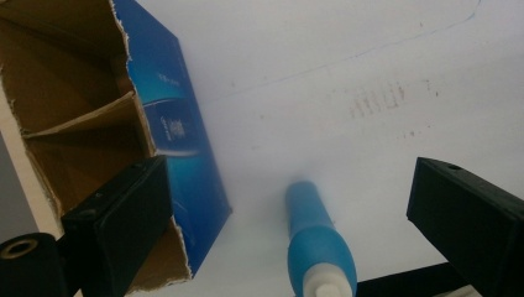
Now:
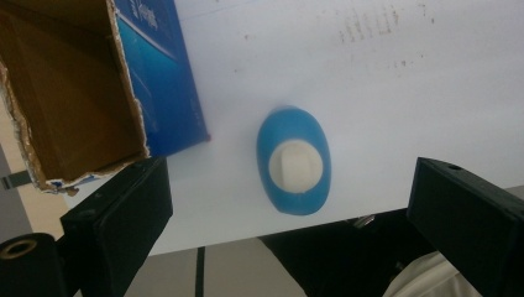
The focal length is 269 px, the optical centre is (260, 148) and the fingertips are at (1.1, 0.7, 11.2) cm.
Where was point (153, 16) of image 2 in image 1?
[181, 124]
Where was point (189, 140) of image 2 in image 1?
[217, 225]
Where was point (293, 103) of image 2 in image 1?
[309, 177]
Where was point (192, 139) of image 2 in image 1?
[219, 223]
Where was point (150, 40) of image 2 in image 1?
[181, 153]
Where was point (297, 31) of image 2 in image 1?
[309, 109]
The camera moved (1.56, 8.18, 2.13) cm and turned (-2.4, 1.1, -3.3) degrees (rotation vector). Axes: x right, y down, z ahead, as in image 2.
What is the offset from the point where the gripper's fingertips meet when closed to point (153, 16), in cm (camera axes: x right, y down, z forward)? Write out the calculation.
Match in image 1: (181, 124)
Lens distortion: small
Corrected for the turn = (181, 124) rotated by (2.4, -1.1, 3.3) degrees = (177, 108)
Parallax in y = 108 - 16 = 92 px
Pixels from centre = 108 - 148 = -40 px
Depth = (focal length × move down - pixels from centre × move ahead) / parallax = (269 × 8.18 - (-40) × 2.13) / 92 = (2200.42 - (-85.2)) / 92 = 2285.62 / 92 = 24.8 cm
Right of the camera = (x - centre x) × depth / focal length = (153 - 260) × 24.8 / 269 = -9.9 cm
Down from the camera = (y - centre y) × depth / focal length = (16 - 148) × 24.8 / 269 = -12.2 cm
From the fingertips = (right, down, depth) - fingertips = (-9.9, -12.2, 24.8) - (1.1, 0.7, 11.2) = (-11.0, -12.9, 13.6) cm
Between the fingers? no
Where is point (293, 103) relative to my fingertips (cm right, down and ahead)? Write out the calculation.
Match in image 1: (309, 177)
Lens distortion: small
Corrected for the turn = (309, 177) rotated by (2.4, -1.1, 3.3) degrees = (302, 168)
Parallax in y = 168 - 103 = 65 px
Pixels from centre = 168 - 148 = 20 px
Depth = (focal length × move down - pixels from centre × move ahead) / parallax = (269 × 8.18 - 20 × 2.13) / 65 = (2200.42 - 42.6) / 65 = 2157.82 / 65 = 33.2 cm
Right of the camera = (x - centre x) × depth / focal length = (293 - 260) × 33.2 / 269 = 4.1 cm
Down from the camera = (y - centre y) × depth / focal length = (103 - 148) × 33.2 / 269 = -5.6 cm
From the fingertips = (right, down, depth) - fingertips = (4.1, -5.6, 33.2) - (1.1, 0.7, 11.2) = (3.0, -6.3, 22.0) cm
Between the fingers? no
